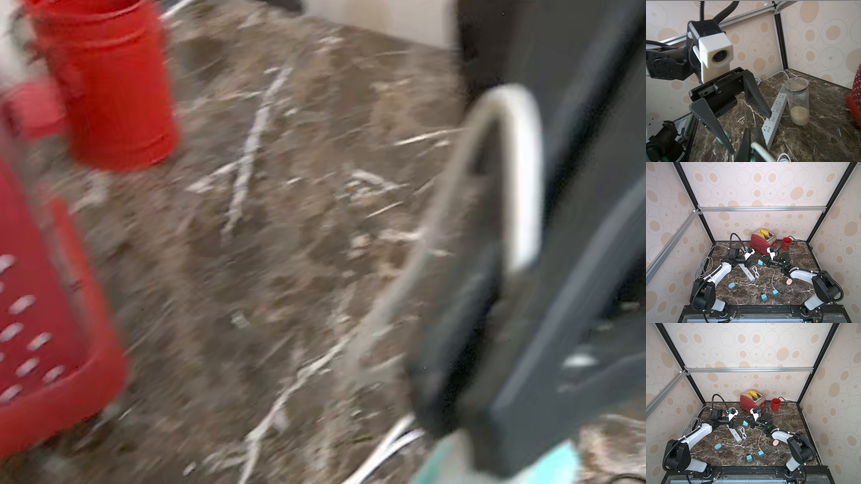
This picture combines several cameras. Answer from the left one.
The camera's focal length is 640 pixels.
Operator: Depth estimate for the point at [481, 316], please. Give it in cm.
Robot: 8.9 cm
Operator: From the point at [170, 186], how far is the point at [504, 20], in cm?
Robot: 41.2 cm
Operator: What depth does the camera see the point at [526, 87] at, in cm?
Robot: 10.7 cm
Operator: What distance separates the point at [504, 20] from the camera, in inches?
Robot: 5.2 in
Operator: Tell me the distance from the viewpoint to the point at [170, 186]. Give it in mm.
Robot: 514 mm
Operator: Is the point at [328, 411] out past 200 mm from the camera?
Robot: Yes
